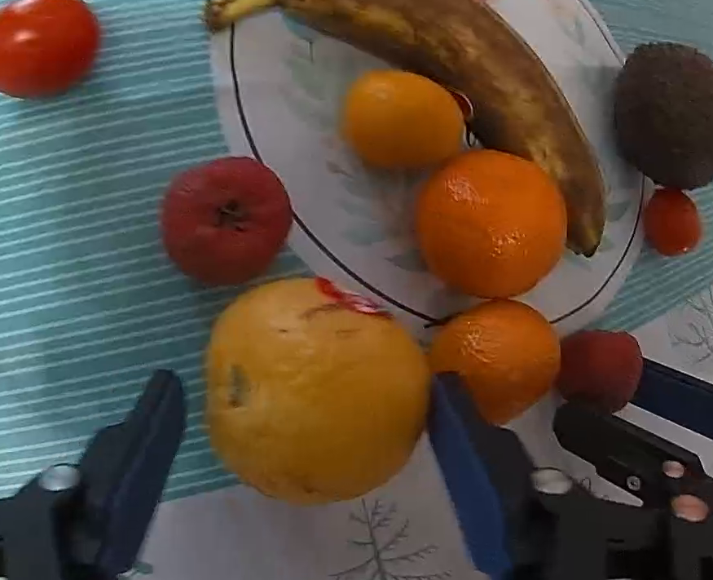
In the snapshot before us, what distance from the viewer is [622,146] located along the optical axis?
19.2 centimetres

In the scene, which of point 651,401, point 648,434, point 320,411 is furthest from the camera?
point 651,401

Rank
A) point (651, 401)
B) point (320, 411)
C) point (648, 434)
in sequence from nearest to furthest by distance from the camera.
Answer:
point (320, 411)
point (648, 434)
point (651, 401)

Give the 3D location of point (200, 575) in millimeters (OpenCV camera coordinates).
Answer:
(-45, 89, 130)

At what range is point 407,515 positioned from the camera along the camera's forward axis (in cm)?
15.4

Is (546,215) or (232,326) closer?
(232,326)

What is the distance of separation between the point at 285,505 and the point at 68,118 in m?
0.135

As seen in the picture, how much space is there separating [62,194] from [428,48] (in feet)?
0.394

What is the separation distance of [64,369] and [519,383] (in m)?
0.128

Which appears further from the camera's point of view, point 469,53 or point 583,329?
point 583,329

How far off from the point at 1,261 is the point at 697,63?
0.260 m

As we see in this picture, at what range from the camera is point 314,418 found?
9.8cm

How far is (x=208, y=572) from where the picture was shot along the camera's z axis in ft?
0.431

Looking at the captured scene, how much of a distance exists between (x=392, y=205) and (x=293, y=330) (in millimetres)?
73

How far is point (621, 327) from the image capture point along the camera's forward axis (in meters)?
0.192

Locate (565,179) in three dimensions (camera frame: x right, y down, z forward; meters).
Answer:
(0.070, -0.035, 0.153)

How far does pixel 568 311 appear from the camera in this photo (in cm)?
18.2

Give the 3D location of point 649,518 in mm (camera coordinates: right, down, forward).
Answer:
(55, 42, 73)

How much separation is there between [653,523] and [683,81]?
0.163m

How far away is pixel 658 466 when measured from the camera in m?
0.121

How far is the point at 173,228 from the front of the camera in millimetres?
114

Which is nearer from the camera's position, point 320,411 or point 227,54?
point 320,411

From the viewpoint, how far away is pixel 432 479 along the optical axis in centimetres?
15.8
